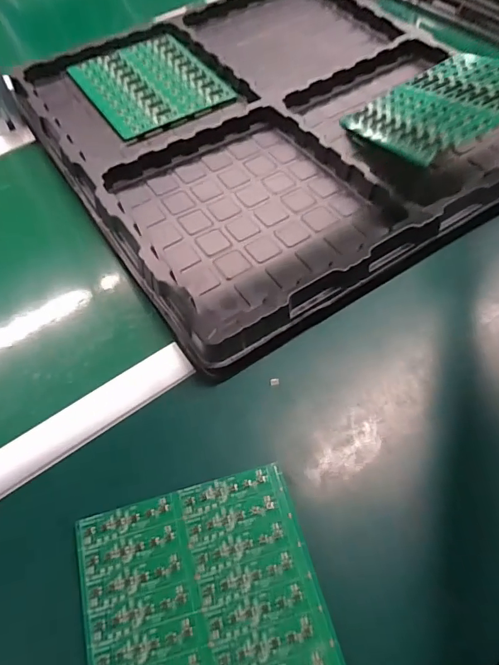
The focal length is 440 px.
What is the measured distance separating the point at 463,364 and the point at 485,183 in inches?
7.77

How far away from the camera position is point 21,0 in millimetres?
997

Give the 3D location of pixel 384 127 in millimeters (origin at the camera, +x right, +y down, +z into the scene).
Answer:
(157, -241, 530)

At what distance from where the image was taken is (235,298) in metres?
0.44

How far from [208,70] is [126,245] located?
341 mm

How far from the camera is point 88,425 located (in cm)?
40.9

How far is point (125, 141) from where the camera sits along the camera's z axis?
576mm

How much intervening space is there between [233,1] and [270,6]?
0.204ft

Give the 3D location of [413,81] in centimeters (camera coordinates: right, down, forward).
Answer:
(20.8, -32.1, 57.8)

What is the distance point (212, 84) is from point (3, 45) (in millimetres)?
943

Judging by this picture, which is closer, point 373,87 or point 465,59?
point 465,59

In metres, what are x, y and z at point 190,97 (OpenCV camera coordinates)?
(-0.083, -0.325, 0.611)

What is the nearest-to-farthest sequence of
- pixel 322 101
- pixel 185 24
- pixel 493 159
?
1. pixel 493 159
2. pixel 322 101
3. pixel 185 24

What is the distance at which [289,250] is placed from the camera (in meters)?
0.48

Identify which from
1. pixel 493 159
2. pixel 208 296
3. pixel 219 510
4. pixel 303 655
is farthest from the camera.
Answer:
pixel 493 159

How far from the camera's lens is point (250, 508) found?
36.1 cm

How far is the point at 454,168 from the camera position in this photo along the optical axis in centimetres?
53.5

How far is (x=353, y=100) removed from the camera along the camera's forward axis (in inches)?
24.14

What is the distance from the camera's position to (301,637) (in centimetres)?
31.8

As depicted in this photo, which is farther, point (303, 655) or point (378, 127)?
point (378, 127)

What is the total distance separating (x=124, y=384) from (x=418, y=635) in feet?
1.29

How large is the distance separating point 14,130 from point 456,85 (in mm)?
589

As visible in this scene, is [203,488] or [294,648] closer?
[294,648]
